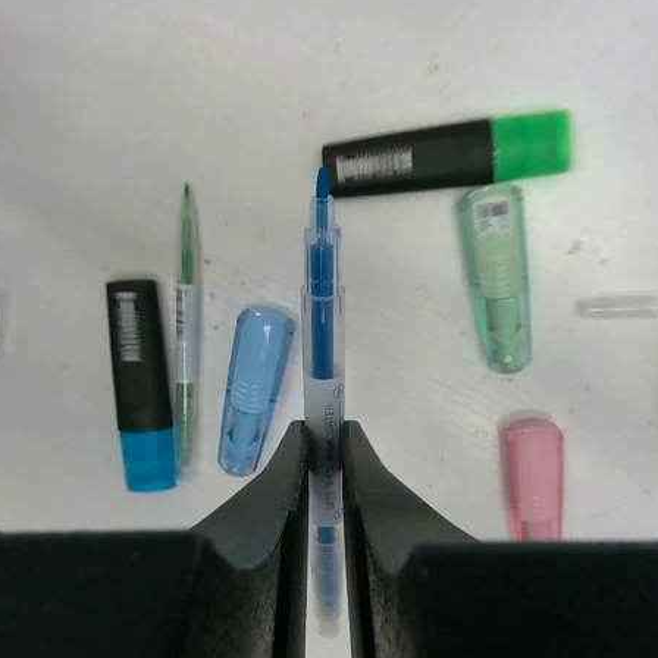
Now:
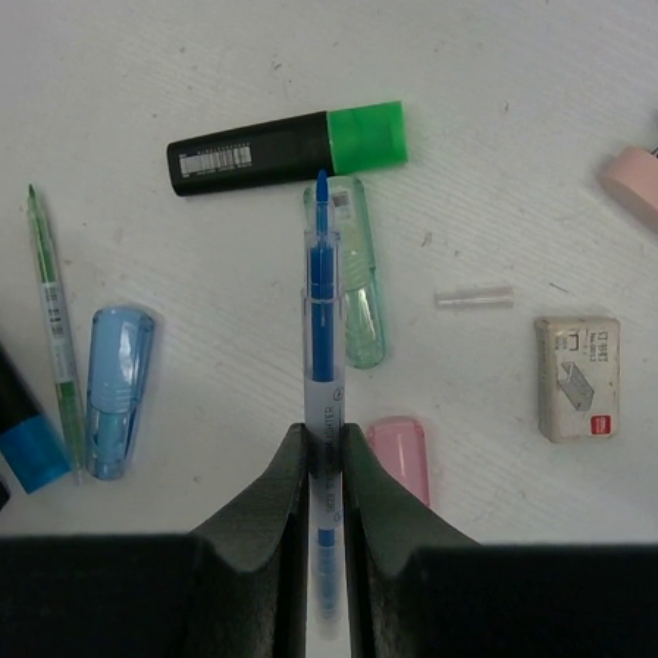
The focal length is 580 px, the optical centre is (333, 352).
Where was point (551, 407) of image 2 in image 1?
out of view
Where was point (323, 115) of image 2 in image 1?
[487, 122]
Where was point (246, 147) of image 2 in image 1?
[407, 152]
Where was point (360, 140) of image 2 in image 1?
[527, 149]
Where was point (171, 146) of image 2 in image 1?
[326, 148]
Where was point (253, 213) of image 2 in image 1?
[402, 217]
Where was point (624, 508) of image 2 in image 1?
out of view
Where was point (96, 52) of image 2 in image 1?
[245, 46]
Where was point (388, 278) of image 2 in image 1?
[534, 285]
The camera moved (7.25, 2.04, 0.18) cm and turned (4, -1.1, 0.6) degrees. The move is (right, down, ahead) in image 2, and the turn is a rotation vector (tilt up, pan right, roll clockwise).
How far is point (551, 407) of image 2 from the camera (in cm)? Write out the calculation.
Match in image 1: out of view, so can't triangulate
Depth by eye ≈ 25.4 cm
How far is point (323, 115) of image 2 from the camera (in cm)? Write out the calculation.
Match in image 1: (487, 122)
Lens distortion: small
Without the rotation = (487, 122) rotated by (-4, 1.1, -0.6) degrees = (493, 165)
Shift in x = 493 - 323 = 170 px
Pixels from centre = 493 - 333 = 160 px
Depth = (focal length * move right - pixels from centre * move ahead) / shift = (580 * 7.25 - 160 * 0.18) / 170 = (4205 - 28.8) / 170 = 4176.2 / 170 = 24.6 cm
